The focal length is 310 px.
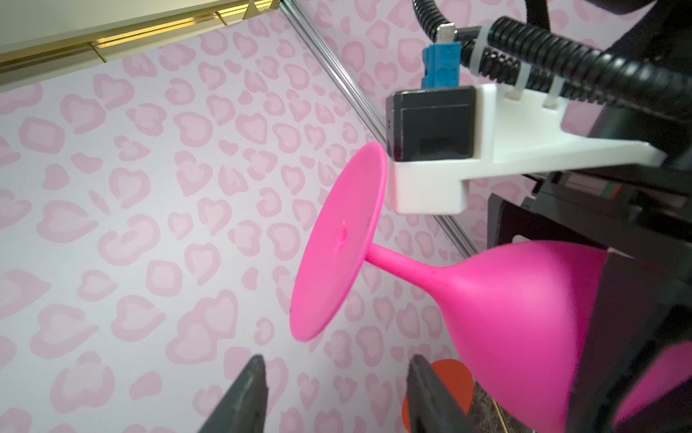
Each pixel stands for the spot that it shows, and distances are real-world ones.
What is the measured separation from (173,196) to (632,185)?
1.852 feet

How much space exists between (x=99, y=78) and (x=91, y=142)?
0.380 ft

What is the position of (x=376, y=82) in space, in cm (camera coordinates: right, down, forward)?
(7.7, -33.0, 78.5)

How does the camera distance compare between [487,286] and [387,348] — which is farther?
[387,348]

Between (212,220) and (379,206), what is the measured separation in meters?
0.506

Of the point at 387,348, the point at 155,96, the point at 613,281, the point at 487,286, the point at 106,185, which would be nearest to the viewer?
the point at 613,281

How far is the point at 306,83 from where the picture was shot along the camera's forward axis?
29.80 inches

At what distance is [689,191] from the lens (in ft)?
0.301

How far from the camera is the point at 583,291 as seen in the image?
4.72 inches

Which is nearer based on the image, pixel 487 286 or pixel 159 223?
pixel 487 286

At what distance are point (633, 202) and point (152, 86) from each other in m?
0.670

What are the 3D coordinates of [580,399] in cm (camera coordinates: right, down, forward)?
(8.3, 6.0, 11.5)

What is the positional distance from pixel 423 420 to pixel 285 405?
509 millimetres

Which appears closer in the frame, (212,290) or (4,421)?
(4,421)

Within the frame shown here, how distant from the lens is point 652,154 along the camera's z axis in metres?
0.105

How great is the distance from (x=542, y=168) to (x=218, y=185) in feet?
1.797

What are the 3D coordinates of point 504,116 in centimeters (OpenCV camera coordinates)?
(6.4, -3.9, 12.6)

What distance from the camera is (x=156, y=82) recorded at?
0.549m

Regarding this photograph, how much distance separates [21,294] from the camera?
0.375m

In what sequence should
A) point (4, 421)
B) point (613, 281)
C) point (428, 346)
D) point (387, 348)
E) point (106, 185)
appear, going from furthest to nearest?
point (428, 346), point (387, 348), point (106, 185), point (4, 421), point (613, 281)

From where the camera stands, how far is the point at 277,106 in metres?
0.686

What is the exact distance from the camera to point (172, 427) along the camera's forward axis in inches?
16.72

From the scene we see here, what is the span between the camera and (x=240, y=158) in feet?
1.977
